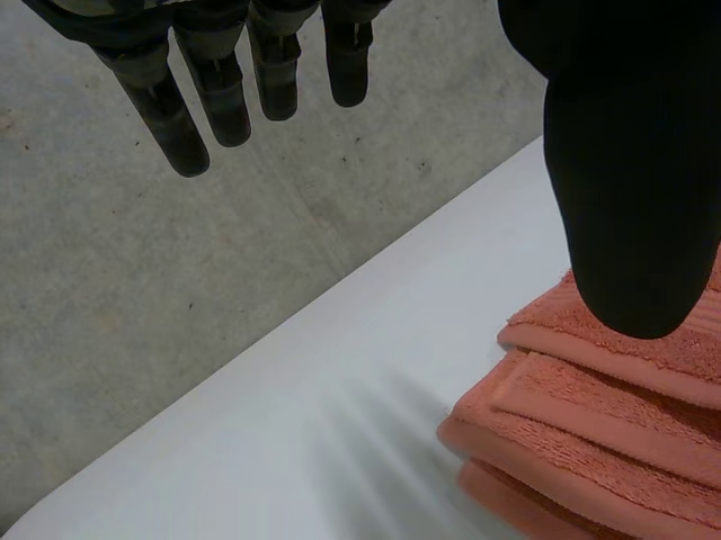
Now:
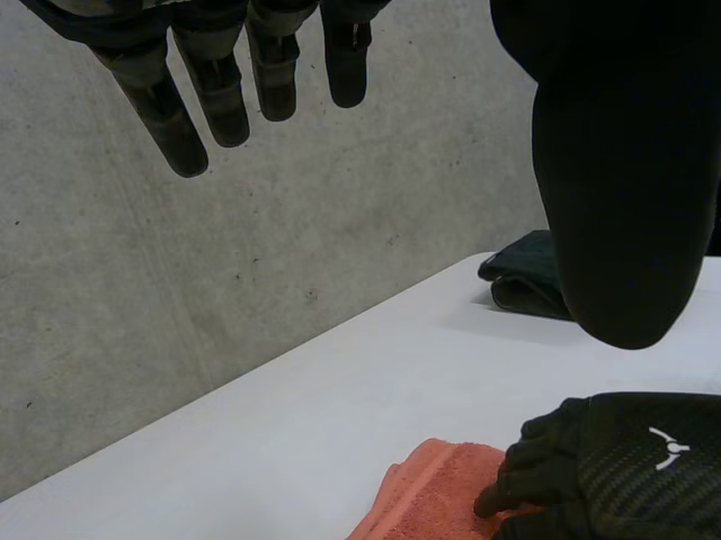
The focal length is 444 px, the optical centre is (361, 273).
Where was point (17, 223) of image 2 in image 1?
[137, 143]
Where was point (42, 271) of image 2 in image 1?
[168, 184]
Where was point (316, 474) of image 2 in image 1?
[457, 307]
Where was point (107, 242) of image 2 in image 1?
[215, 146]
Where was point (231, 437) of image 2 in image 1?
[368, 303]
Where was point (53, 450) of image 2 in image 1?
[220, 344]
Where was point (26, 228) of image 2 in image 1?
[145, 147]
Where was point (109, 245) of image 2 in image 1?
[218, 149]
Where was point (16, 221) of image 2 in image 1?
[136, 141]
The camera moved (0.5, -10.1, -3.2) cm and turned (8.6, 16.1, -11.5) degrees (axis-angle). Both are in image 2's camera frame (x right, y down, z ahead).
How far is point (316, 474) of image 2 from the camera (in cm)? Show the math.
Match in image 1: (457, 307)
Lens distortion: small
Corrected for the turn = (457, 307) rotated by (-8.6, -16.1, 11.5) degrees = (317, 380)
Shift in y = 380 - 474 = -94 px
Pixels from centre = 380 - 273 = 107 px
Depth = (focal length * move down - pixels from centre * move ahead) / shift = (444 * (-10.1) - 107 * (-3.2)) / (-94) = (-4484.4 - (-342.4)) / (-94) = -4142 / (-94) = 44.1 cm
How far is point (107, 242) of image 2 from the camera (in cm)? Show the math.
Match in image 1: (215, 146)
Lens distortion: small
Corrected for the turn = (215, 146) rotated by (-8.6, -16.1, 11.5) degrees = (95, 161)
Shift in y = 161 - 242 = -81 px
Pixels from centre = 161 - 273 = -112 px
Depth = (focal length * move down - pixels from centre * move ahead) / shift = (444 * (-10.1) - (-112) * (-3.2)) / (-81) = (-4484.4 - 358.4) / (-81) = -4842.8 / (-81) = 59.8 cm
